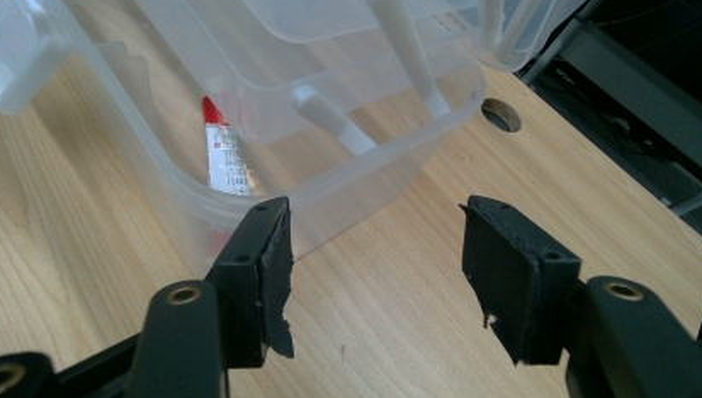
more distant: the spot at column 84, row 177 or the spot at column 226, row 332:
The spot at column 84, row 177.
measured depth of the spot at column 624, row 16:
147.3 centimeters.
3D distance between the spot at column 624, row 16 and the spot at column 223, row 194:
190.7 centimeters.
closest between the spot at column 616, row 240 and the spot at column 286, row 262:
The spot at column 286, row 262.
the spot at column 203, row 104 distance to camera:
25.6 centimeters.
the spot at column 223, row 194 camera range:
12.9 centimeters.
